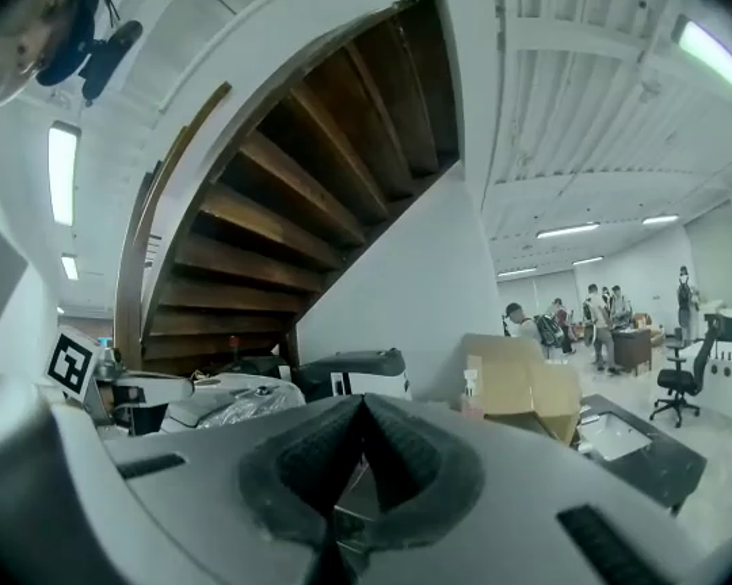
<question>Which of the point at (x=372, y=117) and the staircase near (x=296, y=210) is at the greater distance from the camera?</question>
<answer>the staircase near (x=296, y=210)</answer>
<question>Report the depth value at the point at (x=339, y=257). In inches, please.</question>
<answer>about 65.1 inches</answer>
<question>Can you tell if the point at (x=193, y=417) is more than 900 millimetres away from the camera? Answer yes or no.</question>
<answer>no</answer>
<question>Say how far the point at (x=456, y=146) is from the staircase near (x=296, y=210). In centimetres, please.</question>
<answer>about 134.1 centimetres</answer>
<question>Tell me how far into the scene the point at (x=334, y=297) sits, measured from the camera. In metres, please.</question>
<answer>about 1.746 metres</answer>
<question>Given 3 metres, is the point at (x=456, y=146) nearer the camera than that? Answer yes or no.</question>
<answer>yes</answer>
